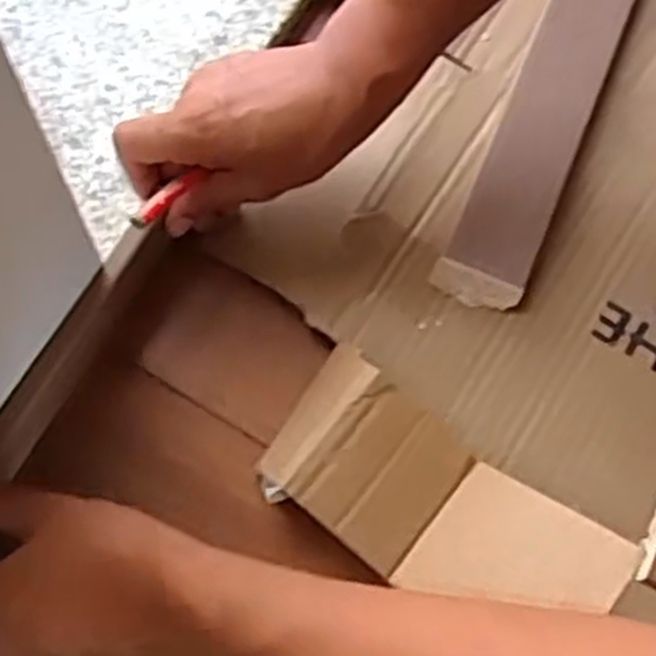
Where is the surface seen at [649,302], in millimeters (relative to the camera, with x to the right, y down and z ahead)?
(178, -15, 560)

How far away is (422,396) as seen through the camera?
0.535 meters

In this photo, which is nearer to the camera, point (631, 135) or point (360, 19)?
point (360, 19)

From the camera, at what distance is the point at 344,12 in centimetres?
47.0

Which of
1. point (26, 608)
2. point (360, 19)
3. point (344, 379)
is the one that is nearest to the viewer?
point (26, 608)

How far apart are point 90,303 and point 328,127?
0.154 meters

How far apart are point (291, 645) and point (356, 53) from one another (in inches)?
10.72

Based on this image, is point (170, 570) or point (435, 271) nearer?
point (170, 570)

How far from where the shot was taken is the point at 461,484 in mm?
512

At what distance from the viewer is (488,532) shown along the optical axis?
48.8 cm

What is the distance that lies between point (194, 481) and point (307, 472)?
0.070m

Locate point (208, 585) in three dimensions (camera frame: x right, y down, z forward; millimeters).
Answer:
(-49, 103, 380)

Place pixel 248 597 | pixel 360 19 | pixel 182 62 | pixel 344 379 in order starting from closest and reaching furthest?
pixel 248 597 < pixel 360 19 < pixel 344 379 < pixel 182 62

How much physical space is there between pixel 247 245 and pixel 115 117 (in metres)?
0.112

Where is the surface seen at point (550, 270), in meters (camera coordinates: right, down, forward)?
(0.124, -0.033, 0.555)

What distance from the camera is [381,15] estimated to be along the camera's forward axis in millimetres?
445

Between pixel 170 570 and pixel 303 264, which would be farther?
pixel 303 264

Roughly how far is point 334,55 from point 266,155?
5.9 cm

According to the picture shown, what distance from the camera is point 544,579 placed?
0.462 metres

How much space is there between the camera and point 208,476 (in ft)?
1.712

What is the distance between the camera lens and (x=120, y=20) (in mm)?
563

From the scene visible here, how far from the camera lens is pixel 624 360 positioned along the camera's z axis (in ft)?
1.803

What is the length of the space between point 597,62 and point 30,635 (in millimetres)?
449
